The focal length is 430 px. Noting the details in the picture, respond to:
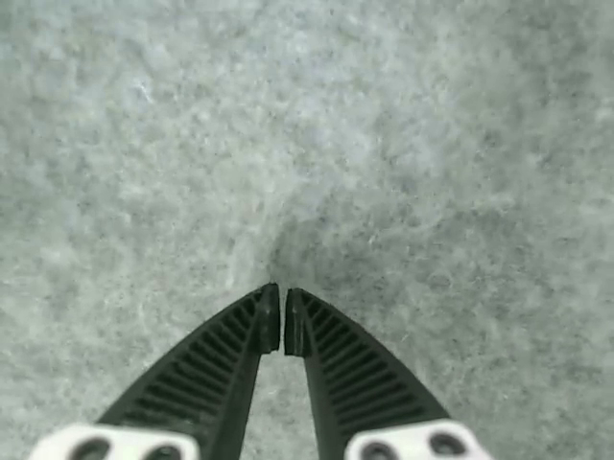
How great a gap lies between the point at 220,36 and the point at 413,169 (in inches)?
2.70

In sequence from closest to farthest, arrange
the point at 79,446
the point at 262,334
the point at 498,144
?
the point at 79,446 < the point at 262,334 < the point at 498,144

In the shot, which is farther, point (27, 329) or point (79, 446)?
point (27, 329)

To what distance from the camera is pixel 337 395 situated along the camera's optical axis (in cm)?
8.7

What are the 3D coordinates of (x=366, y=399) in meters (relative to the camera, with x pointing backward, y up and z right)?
(-0.085, -0.034, 0.012)

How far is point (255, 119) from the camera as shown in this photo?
129mm

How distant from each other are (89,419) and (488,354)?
126 mm

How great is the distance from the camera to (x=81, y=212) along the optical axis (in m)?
0.130

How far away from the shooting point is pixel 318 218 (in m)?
0.132

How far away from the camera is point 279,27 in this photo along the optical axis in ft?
0.417

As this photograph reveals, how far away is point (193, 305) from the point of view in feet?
0.438

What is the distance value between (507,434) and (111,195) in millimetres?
144

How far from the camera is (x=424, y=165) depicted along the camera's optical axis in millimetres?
131

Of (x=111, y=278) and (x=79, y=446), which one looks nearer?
(x=79, y=446)

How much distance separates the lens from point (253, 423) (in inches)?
5.41

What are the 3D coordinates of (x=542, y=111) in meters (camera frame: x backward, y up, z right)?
(-0.131, 0.034, 0.072)

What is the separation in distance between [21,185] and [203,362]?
83 mm

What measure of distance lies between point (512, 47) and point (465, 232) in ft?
0.184

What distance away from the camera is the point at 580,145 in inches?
5.19

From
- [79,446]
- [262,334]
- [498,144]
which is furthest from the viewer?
[498,144]

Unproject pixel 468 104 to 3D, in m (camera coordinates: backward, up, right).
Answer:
(-0.130, 0.036, 0.050)

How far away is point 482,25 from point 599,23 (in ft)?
0.117
